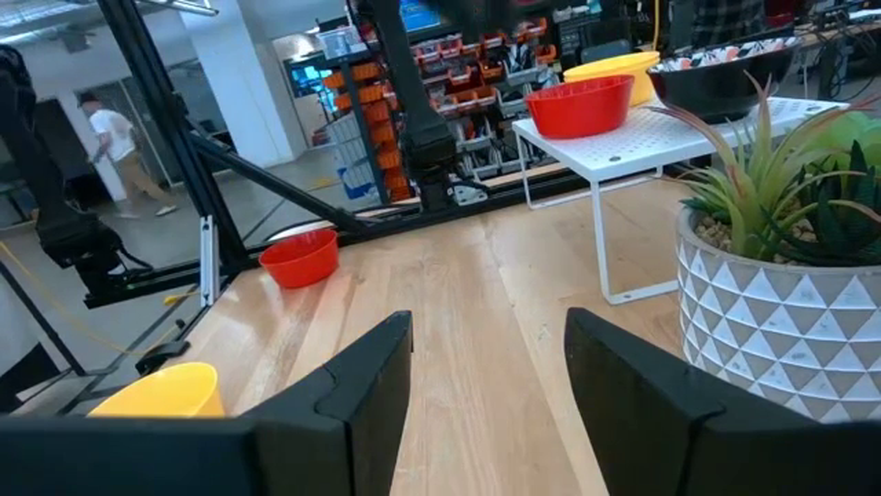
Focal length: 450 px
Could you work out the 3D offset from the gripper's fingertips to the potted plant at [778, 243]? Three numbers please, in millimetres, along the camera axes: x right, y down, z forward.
[158, -22, 113]
